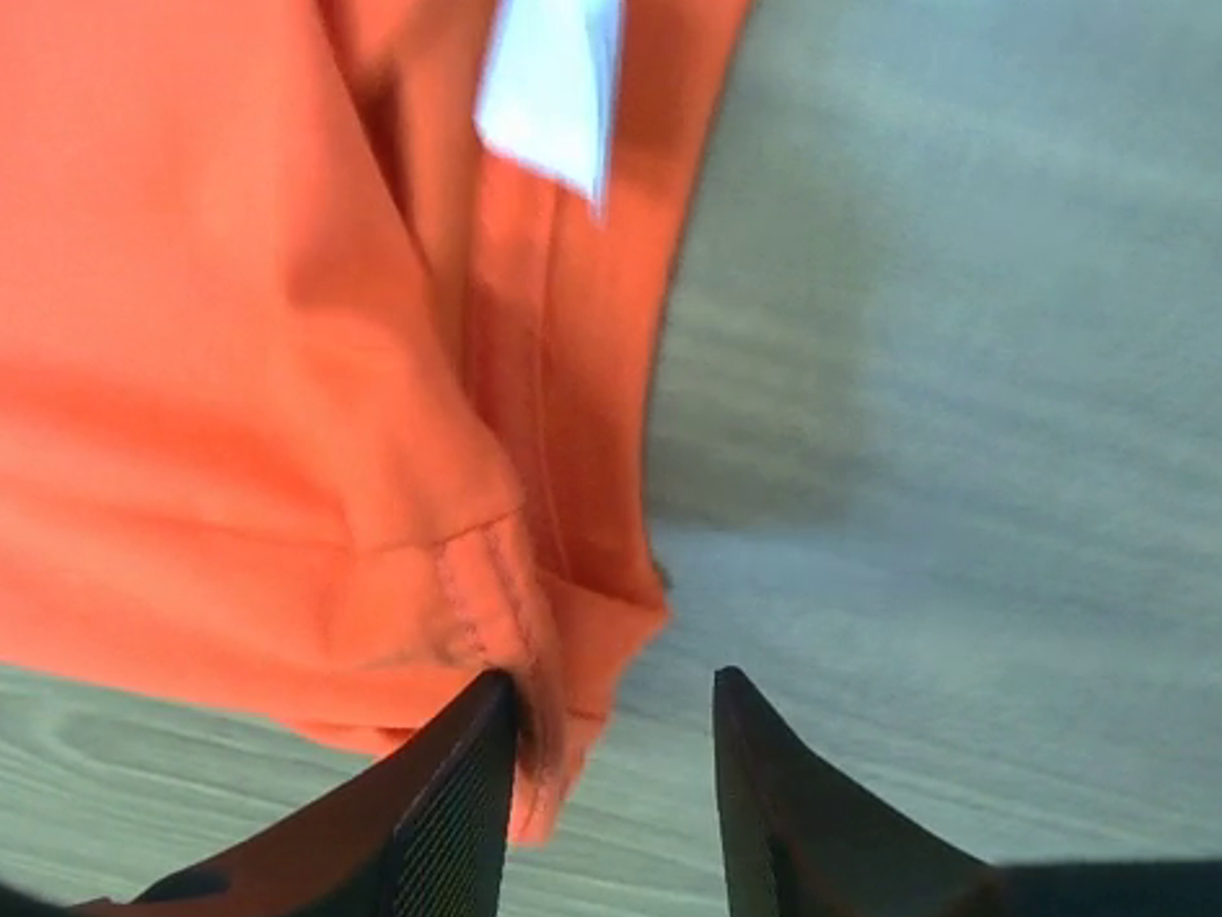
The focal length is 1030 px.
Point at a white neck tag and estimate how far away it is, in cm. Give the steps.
Pixel: (552, 58)
Edges: (487, 61), (618, 79)
Apparent size = √((618 − 487)² + (79 − 61)²) = 132 px
Actual size ≈ 1.8 cm
Depth = focal length × actual size ÷ apparent size = 1030 × 1.8 ÷ 132 = 14.0 cm
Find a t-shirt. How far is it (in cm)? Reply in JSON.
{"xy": [148, 319], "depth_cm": 16.3}
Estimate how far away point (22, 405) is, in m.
0.170
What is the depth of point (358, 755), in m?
0.211
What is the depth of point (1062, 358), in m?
0.157
